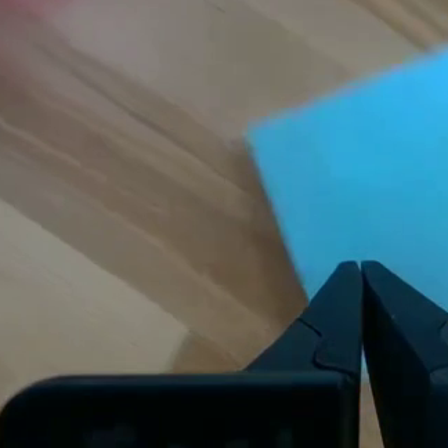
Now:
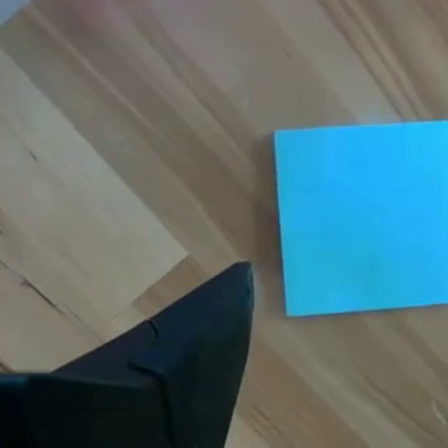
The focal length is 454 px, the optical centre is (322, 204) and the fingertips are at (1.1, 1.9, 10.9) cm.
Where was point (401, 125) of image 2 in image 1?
[429, 59]
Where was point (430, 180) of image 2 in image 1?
out of view
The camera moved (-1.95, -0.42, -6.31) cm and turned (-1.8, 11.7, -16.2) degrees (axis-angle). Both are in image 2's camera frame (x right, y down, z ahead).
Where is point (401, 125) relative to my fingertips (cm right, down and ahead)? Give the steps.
In image 1: (429, 59)
Lens distortion: small
Corrected for the turn = (429, 59) rotated by (1.8, -11.7, 16.2) degrees = (373, 71)
Parallax in y = 71 − 125 = -54 px
Pixels from centre = 71 − 204 = -133 px
Depth = (focal length × move down − pixels from centre × move ahead) ÷ parallax = (454 × (-0.42) − (-133) × (-6.31)) ÷ (-54) = (-190.68 − 839.23) ÷ (-54) = -1029.91 ÷ (-54) = 19.1 cm
Right of the camera = (x − centre x) × depth ÷ focal length = (401 − 322) × 19.1 ÷ 454 = 3.3 cm
Down from the camera = (y − centre y) × depth ÷ focal length = (125 − 204) × 19.1 ÷ 454 = -3.3 cm
Offset = (right, down, depth) − fingertips = (3.3, -3.3, 19.1) − (1.1, 1.9, 10.9) = (2.2, -5.2, 8.2) cm
Between the fingers? no
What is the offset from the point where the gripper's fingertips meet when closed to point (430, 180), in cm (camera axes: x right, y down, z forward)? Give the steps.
In image 1: out of view, so can't triangulate
Estimated depth ≈ 18.6 cm
Right of the camera = (x − centre x) × depth ÷ focal length = (430 − 322) × 18.6 ÷ 454 = 4.4 cm
Down from the camera = (y − centre y) × depth ÷ focal length = (180 − 204) × 18.6 ÷ 454 = -1.0 cm
Offset = (right, down, depth) − fingertips = (4.4, -1.0, 18.6) − (1.1, 1.9, 10.9) = (3.3, -2.9, 7.7) cm
Between the fingers? no
